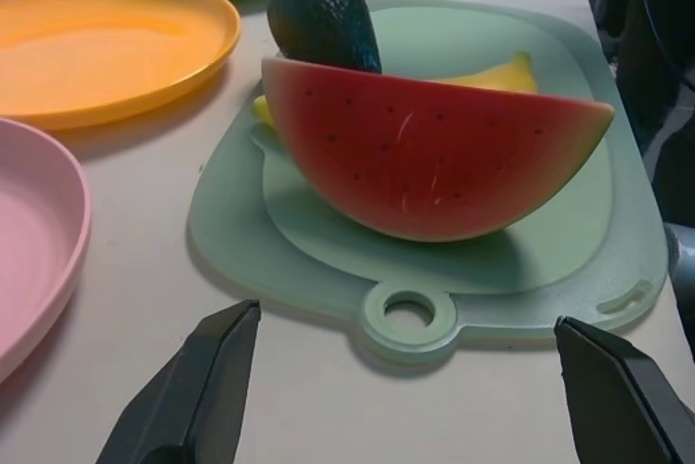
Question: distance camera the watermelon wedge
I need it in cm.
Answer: 20.4 centimeters.

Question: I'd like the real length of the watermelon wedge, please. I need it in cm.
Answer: 11.7 centimeters.

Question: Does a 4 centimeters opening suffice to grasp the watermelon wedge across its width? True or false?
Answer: False.

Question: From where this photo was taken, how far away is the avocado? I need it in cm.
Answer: 27.4 centimeters.

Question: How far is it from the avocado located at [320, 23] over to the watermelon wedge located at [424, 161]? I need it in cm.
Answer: 12.4 centimeters.

